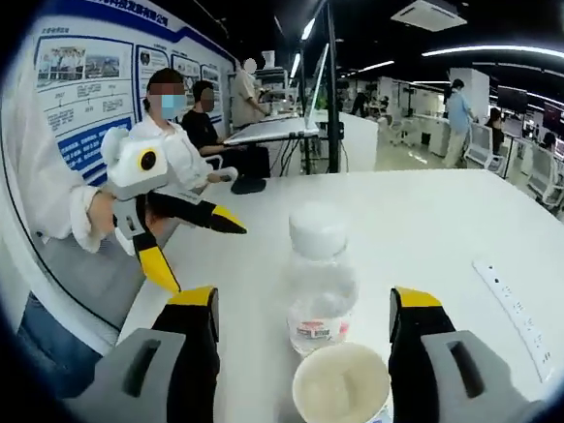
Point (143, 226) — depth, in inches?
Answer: Estimated at 6.8 inches.
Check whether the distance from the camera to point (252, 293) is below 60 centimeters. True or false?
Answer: True.
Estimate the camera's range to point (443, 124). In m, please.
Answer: That's 2.814 meters.
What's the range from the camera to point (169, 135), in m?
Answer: Somewhere near 0.734 meters.
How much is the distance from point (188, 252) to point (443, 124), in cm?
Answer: 449.4 centimeters
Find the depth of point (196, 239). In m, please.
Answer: 0.387 meters or so.
